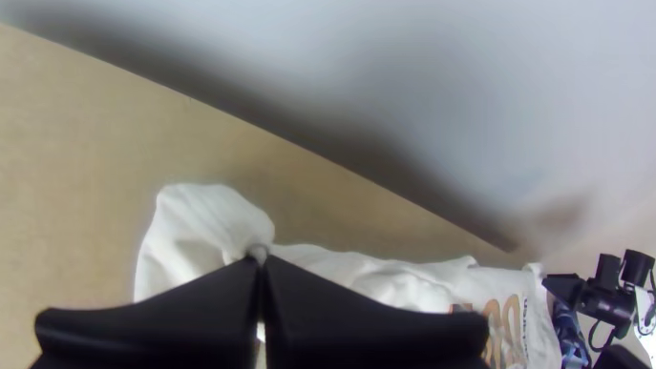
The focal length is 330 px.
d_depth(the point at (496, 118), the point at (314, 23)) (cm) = 11.1
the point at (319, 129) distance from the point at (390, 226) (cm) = 24.3
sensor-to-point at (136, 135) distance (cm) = 16.8
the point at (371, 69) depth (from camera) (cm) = 39.1
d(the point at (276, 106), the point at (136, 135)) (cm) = 29.2
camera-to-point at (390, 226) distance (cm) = 27.9
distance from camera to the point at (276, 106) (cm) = 44.5
